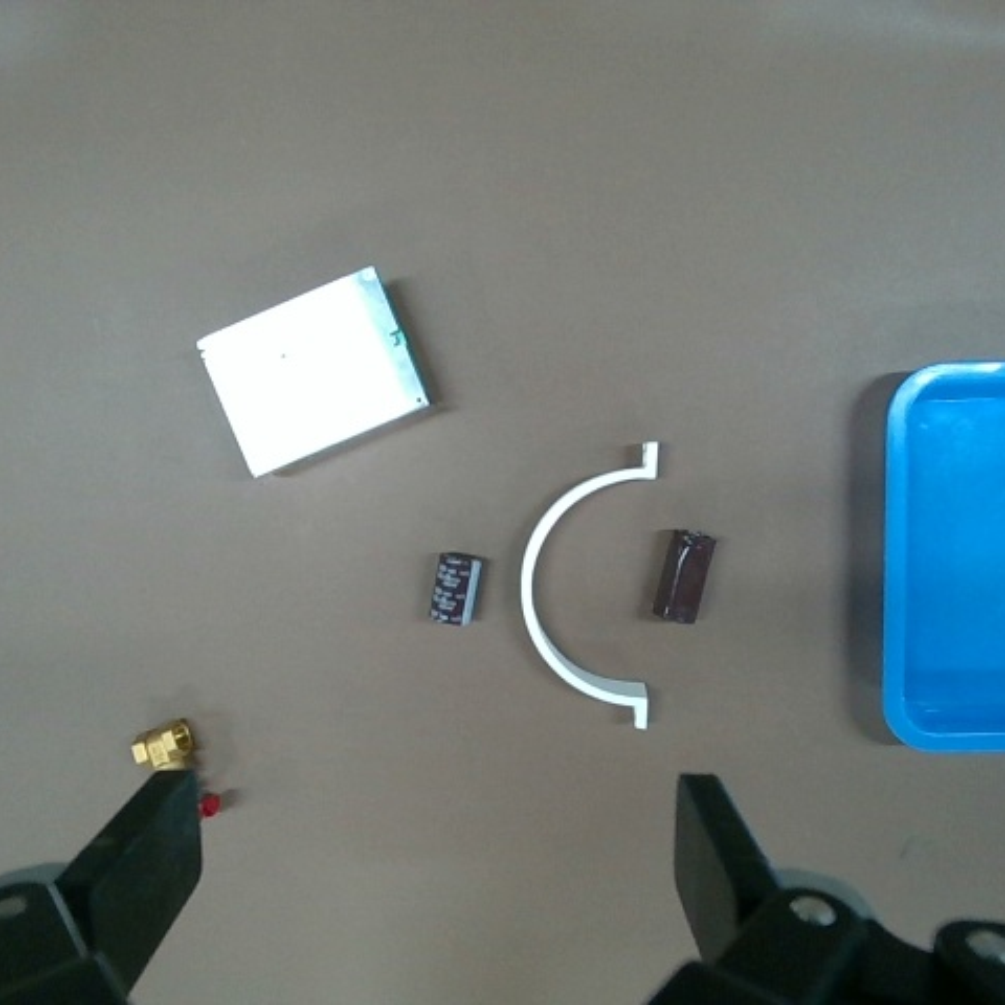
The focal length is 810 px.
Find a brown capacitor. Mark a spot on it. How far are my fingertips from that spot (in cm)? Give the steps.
Where the fingertips would meet: at (437, 818), depth ≈ 16.4 cm
Brown capacitor: at (694, 549), depth ≈ 55.2 cm
Forward = object depth − fingertip depth = 55.2 − 16.4 = 38.8 cm
Right of the fingertips ≈ 15.0 cm
Down from the fingertips ≈ -3.6 cm
Distance = √(forward² + right² + down²) = √(38.8² + 15.0² + (-3.6)²) = 41.8 cm
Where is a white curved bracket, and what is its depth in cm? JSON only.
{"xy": [618, 691], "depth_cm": 56.7}
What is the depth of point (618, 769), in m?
0.60
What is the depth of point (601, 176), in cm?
55.7
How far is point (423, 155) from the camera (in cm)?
56.0
